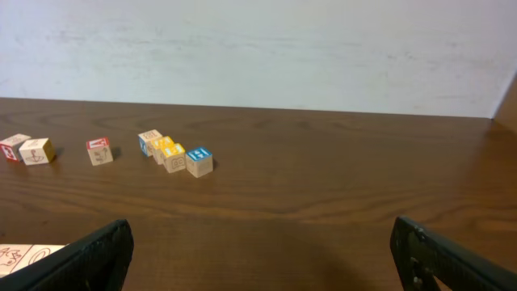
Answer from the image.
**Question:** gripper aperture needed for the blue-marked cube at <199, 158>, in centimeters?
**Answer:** 3.7 cm

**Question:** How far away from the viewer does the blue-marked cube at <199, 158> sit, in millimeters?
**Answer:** 375 mm

